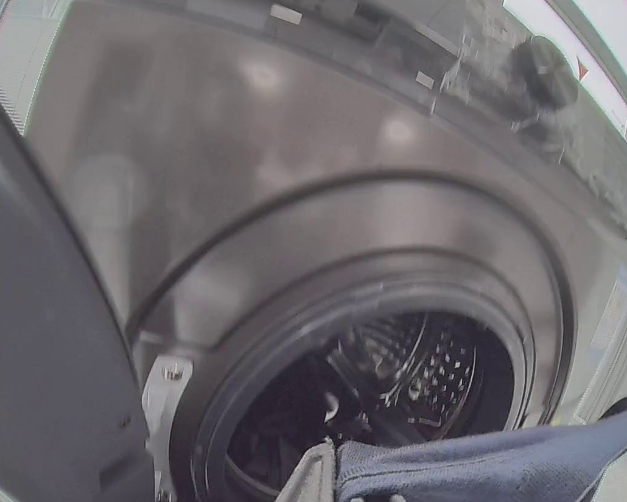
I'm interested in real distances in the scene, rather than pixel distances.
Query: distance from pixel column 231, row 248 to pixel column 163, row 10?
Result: 13.2 cm
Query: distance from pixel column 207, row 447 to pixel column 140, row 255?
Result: 13.6 cm
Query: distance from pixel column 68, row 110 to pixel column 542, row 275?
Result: 35.3 cm
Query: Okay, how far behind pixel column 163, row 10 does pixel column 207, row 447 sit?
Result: 5.4 cm
